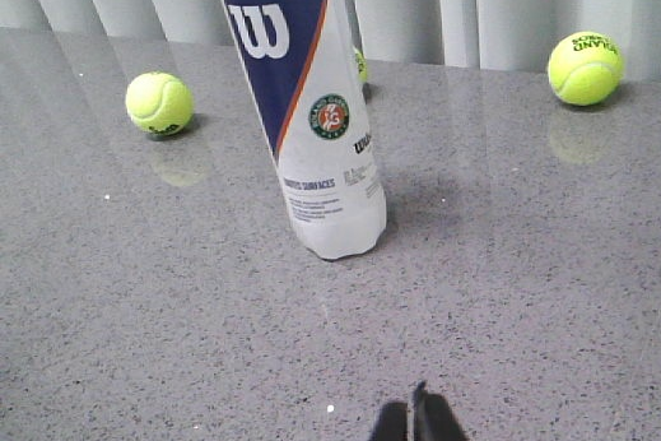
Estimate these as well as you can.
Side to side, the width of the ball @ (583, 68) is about 6.8 cm.
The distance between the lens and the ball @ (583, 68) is 57.7 cm.
